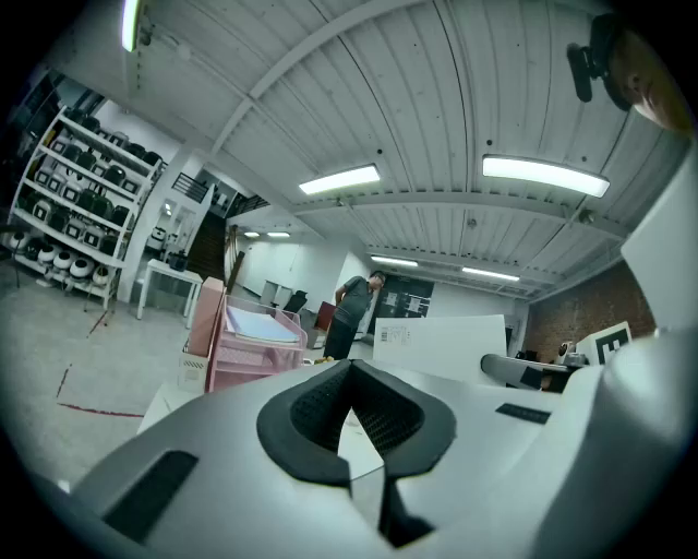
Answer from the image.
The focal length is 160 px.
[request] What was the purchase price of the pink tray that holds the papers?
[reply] The photo cannot show its price.
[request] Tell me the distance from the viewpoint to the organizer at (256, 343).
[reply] ~1.2 feet.
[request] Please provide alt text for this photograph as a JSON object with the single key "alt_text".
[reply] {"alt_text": "Wide-angle view from a gripper in a large indoor workspace, with a pink tray holding papers, a person standing in the background and a shelving unit on the left."}
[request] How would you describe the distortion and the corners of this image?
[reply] The image shows strong wide-angle distortion, with straight lines appearing curved and the corners darkened.
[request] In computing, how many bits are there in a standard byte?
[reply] Eight bits.
